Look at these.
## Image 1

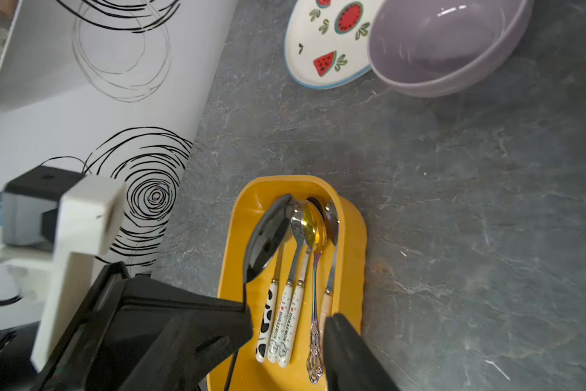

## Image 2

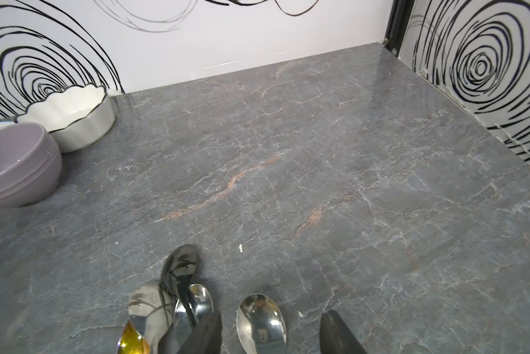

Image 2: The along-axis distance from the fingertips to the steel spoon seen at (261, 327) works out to 53 mm.
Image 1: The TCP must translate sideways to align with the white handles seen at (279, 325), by 24 mm to the right.
